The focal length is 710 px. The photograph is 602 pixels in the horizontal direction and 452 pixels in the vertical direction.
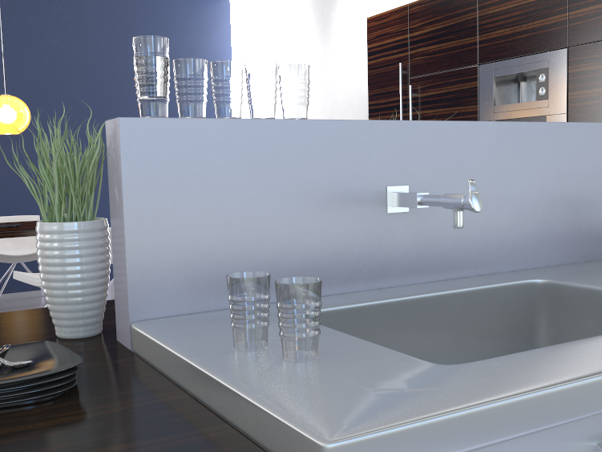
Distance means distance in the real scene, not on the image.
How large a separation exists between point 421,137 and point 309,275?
438mm

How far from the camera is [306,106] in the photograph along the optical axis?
1.57m

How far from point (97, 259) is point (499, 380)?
879mm

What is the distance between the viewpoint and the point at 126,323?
139 cm

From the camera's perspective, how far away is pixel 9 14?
280 inches

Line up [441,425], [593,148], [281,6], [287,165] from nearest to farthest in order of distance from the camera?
[441,425], [287,165], [593,148], [281,6]

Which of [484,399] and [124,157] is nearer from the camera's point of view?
[484,399]

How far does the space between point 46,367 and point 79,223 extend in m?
0.41

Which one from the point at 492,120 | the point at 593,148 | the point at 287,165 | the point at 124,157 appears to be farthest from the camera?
the point at 492,120

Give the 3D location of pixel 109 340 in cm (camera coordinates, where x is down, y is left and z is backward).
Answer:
(23, 39, -147)

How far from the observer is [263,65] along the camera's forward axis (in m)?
1.50

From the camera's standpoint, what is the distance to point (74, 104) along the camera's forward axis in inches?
294

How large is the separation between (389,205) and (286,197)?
0.90ft

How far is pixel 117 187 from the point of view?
138 cm

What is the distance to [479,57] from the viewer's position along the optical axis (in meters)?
5.14

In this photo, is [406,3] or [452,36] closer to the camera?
[452,36]

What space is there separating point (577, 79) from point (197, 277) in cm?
369

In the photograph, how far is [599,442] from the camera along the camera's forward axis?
1.00 m

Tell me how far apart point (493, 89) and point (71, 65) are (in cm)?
450

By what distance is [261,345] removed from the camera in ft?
3.70

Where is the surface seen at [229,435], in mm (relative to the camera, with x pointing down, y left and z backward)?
(271, 93, -919)

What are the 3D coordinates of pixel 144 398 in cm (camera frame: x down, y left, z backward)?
(26, 24, -108)

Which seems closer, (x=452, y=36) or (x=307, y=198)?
(x=307, y=198)
